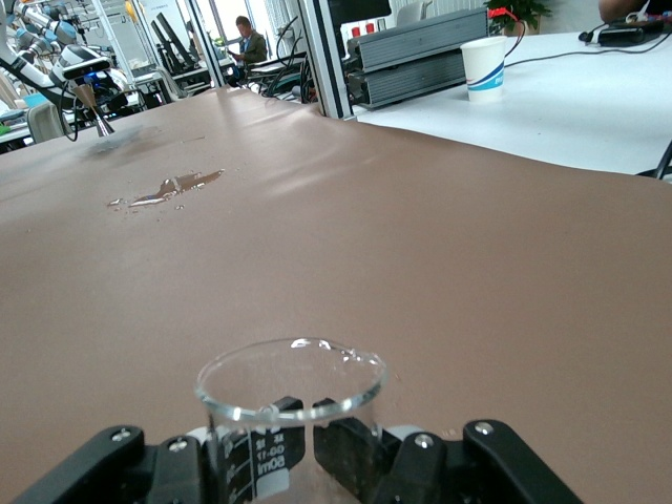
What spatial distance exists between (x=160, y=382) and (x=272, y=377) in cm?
8.3

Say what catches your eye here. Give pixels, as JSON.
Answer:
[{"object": "small clear glass beaker", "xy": [290, 391]}]

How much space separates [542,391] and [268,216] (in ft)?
1.01

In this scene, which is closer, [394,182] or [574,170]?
[574,170]

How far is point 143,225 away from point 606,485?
0.49 m

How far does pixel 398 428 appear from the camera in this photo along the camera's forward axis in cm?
14.4

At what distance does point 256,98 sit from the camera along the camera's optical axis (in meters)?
1.19

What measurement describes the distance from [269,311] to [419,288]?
10.3 centimetres

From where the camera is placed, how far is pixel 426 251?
30.0 centimetres

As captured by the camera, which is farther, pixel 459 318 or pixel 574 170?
pixel 574 170

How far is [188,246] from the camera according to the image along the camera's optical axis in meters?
0.41

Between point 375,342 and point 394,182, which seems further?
point 394,182

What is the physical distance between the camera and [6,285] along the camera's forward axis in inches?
16.70

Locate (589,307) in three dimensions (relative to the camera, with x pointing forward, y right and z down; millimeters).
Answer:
(218, 136, 29)

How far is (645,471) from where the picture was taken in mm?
146

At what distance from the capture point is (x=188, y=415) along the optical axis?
0.715 feet

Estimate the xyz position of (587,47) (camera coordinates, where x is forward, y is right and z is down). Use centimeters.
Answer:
(81.5, 50.5, -41.7)

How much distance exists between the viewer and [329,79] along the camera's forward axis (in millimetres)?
647
